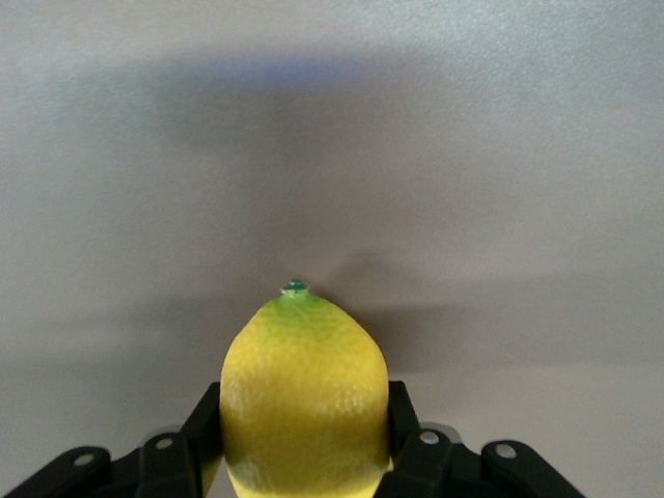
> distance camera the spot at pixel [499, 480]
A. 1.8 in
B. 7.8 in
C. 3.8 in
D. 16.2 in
C
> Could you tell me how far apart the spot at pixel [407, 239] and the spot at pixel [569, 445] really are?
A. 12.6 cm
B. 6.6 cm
A
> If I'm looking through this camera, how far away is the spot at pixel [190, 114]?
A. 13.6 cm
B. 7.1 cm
A
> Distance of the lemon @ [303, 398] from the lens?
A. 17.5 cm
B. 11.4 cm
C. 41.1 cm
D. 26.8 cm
B
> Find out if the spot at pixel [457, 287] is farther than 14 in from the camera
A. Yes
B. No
B
